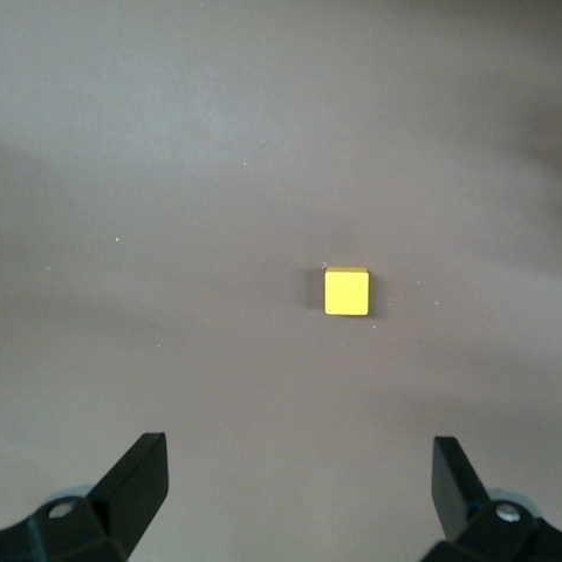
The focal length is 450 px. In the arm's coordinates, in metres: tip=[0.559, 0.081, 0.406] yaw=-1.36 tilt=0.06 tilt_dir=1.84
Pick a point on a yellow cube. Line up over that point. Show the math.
Yellow cube: pixel (348, 283)
Going straight down, the gripper lands at: (341, 297)
Error right in the picture ~ 0.007 m
Error up in the picture ~ 0.015 m
Picture right, in the arm's axes = (cos(yaw), sin(yaw)) = (cos(-1.36), sin(-1.36)) = (0.209, -0.978)
Picture up, in the arm's axes = (-sin(yaw), cos(yaw)) = (0.978, 0.209)
Move = error right * picture right + error up * picture up = 0.007 * (0.209, -0.978) + 0.015 * (0.978, 0.209) = (0.016, -0.004) m
Goal = tip + move = (0.559, 0.081) + (0.016, -0.004) = (0.575, 0.077) m
Length of the move = sqrt(0.016**2 + (-0.004)**2) = 0.016 m
Already lined up (within 0.02 m)? 0.016 < 0.02, so yes
